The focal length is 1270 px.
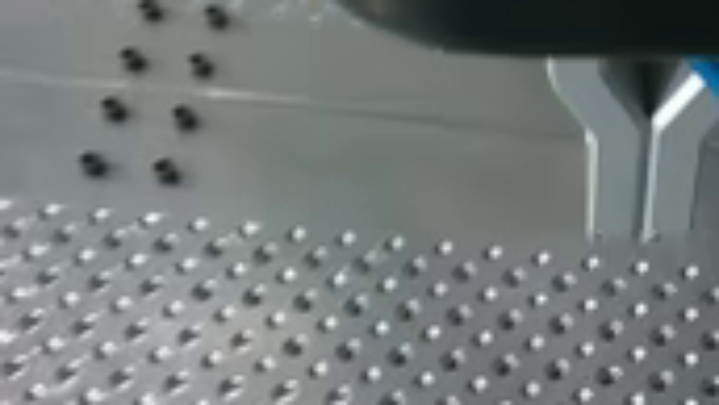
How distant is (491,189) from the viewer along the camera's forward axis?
1.731 ft

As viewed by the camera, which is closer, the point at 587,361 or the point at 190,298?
the point at 587,361

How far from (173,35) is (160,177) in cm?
8.1

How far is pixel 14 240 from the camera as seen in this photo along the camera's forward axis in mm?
530

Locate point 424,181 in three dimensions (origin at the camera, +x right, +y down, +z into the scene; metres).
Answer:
(0.027, -0.009, 0.533)

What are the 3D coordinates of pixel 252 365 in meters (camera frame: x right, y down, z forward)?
(-0.039, 0.061, 0.489)

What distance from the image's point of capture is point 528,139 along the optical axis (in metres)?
0.542

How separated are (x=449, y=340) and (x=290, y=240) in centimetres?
8.0

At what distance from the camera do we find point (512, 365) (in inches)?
18.97

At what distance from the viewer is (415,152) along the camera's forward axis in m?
0.542

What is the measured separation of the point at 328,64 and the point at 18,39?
0.454 ft

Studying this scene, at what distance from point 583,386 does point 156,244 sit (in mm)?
180

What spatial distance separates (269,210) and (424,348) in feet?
0.298

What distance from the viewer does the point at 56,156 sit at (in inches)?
21.77

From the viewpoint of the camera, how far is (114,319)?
19.90 inches

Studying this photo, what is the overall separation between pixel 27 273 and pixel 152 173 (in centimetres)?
6.3

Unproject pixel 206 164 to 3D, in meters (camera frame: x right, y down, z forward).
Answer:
(-0.063, -0.016, 0.546)

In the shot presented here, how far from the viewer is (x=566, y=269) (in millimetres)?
502

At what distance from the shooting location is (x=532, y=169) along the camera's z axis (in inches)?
20.99

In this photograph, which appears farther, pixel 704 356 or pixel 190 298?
pixel 190 298
